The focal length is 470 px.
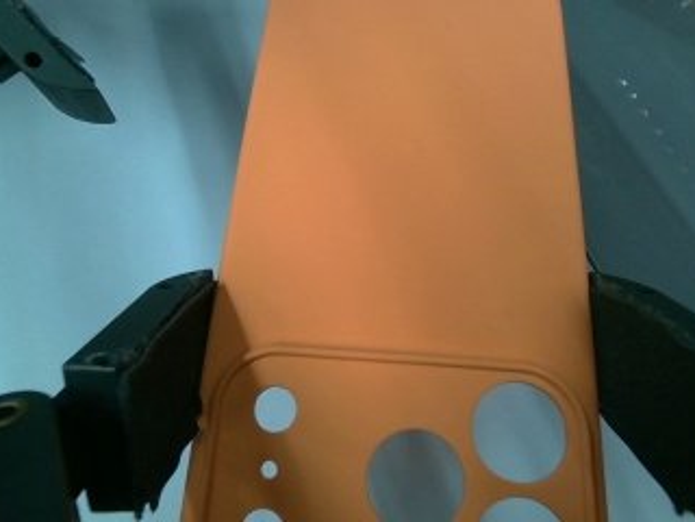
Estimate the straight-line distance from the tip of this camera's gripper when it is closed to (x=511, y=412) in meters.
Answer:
0.077

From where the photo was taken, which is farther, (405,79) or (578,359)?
(405,79)

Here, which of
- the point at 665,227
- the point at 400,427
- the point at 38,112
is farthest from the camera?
the point at 38,112

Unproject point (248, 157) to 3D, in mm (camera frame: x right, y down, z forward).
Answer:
(-20, -21, 94)

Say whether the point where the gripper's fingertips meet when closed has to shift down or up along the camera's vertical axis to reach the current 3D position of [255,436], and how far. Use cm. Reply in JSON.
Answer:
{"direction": "down", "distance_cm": 2.1}

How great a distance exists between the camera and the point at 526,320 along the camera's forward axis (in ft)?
0.265

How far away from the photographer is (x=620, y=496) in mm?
146

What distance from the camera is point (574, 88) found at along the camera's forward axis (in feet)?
0.660

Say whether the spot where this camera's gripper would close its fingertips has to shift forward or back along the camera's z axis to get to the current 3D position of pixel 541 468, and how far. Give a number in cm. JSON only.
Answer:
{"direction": "forward", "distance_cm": 3.8}

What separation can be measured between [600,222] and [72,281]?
20.6 centimetres

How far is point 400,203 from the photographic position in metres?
0.089

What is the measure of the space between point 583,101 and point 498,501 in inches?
7.14

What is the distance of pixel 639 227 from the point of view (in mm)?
177

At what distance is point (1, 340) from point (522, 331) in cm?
19.1

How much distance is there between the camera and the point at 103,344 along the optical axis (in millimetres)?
62

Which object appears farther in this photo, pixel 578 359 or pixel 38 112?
pixel 38 112

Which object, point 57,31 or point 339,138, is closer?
point 339,138

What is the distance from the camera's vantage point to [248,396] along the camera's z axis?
77mm

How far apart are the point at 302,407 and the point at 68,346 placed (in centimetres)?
14.0

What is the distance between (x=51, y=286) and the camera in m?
0.186

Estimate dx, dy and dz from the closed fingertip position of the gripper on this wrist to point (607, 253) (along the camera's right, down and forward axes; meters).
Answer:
(0.087, -0.009, 0.061)

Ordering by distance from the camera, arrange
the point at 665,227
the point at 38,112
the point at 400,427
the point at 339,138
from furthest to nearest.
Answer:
1. the point at 38,112
2. the point at 665,227
3. the point at 339,138
4. the point at 400,427

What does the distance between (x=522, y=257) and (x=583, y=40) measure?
17.6cm

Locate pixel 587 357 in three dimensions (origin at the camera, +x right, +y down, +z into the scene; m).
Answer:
(0.040, 0.016, 0.079)

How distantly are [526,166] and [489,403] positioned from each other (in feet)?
0.314

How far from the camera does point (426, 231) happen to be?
0.285 ft

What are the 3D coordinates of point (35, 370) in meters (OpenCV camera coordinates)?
(-0.115, 0.041, 0.174)
